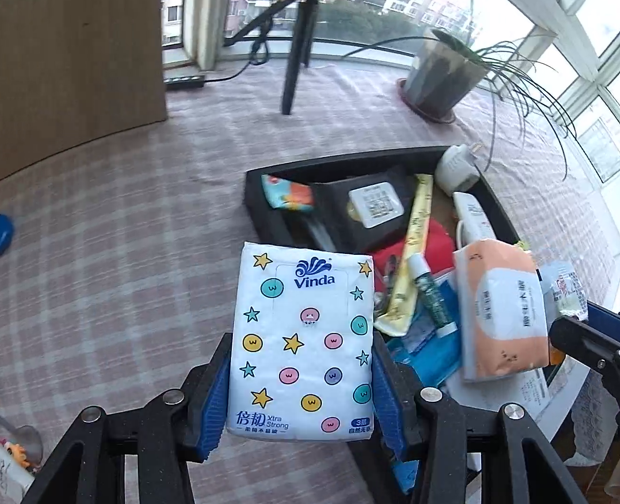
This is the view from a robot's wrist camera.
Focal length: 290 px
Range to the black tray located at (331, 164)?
The camera depth at the black tray located at (331, 164) is 0.265 meters.
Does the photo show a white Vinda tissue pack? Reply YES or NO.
YES.
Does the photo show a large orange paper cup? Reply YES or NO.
NO.
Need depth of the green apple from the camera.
I can't tell, because I don't see any green apple.
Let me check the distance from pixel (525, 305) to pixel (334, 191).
distance from pixel (525, 305) to pixel (334, 191) is roughly 0.177 meters
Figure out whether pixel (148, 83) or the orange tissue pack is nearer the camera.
In this photo, of the orange tissue pack and pixel (148, 83), the one closer to the camera is the orange tissue pack.
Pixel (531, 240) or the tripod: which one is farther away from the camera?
Of pixel (531, 240) and the tripod, the camera is farther from pixel (531, 240).
